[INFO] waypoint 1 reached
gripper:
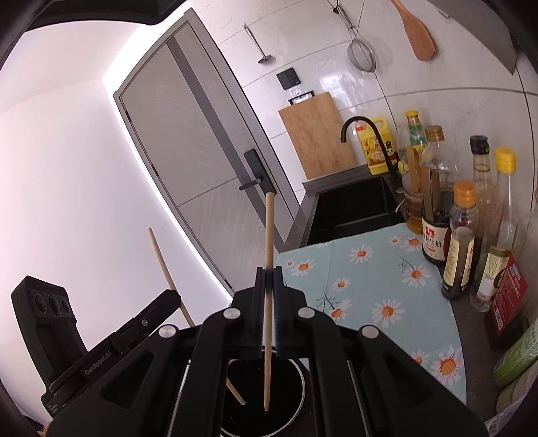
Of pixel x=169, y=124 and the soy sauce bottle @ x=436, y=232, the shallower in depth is the soy sauce bottle @ x=436, y=232.
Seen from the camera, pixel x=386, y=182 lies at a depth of seventy-one centimetres.
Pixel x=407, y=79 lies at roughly thirty-five centimetres from the camera.
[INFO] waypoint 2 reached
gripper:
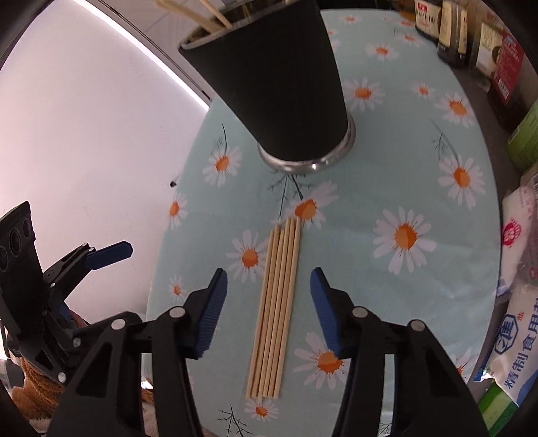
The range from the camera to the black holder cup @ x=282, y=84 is eleven centimetres.
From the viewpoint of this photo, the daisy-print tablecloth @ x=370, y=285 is sixteen centimetres away.
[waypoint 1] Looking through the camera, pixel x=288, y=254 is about sixty-one centimetres away.
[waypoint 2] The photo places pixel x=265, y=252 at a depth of twenty-one centimetres.
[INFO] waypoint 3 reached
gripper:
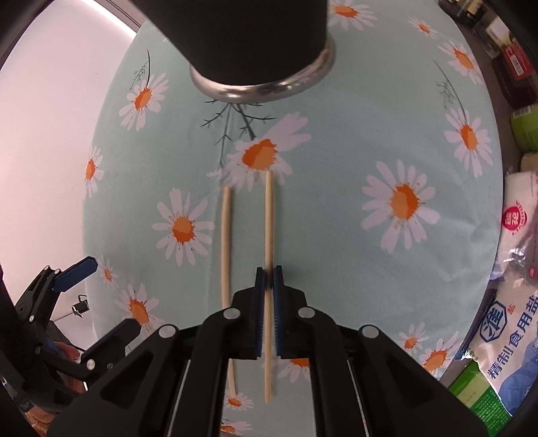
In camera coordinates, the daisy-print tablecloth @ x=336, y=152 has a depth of twelve centimetres.
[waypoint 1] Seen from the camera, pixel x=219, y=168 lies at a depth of one hundred sixteen centimetres.
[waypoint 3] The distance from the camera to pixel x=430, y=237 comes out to eleven centimetres.
